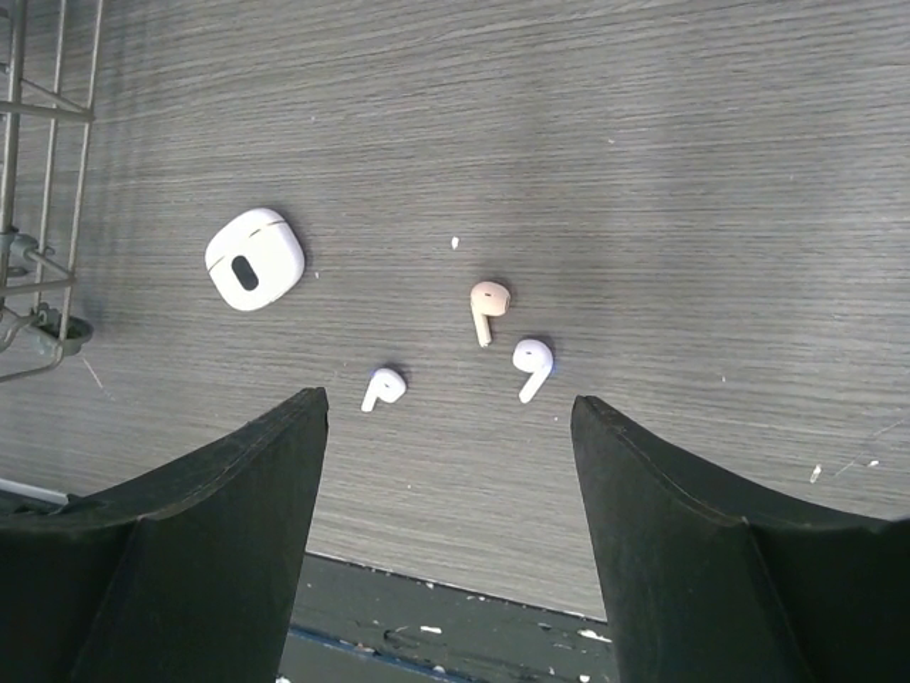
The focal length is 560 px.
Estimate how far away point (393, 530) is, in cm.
31.5
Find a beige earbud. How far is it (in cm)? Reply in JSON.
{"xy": [491, 298], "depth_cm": 25.2}
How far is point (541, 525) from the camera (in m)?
0.281
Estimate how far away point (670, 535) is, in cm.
8.1
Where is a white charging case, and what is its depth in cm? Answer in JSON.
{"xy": [253, 256], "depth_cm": 27.7}
